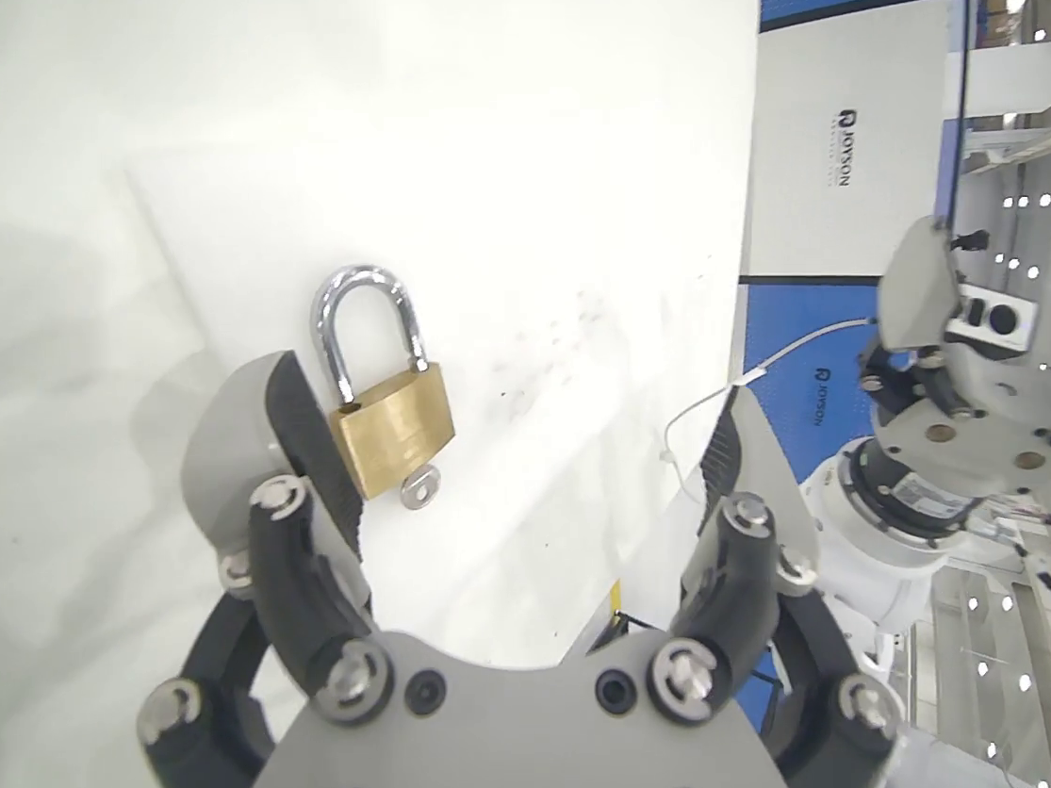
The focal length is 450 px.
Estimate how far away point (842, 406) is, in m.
2.528
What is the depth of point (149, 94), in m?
0.100
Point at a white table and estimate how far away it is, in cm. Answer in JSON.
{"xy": [416, 73], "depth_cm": 15.7}
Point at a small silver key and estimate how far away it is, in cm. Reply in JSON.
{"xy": [416, 488], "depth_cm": 18.7}
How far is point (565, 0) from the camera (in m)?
0.214
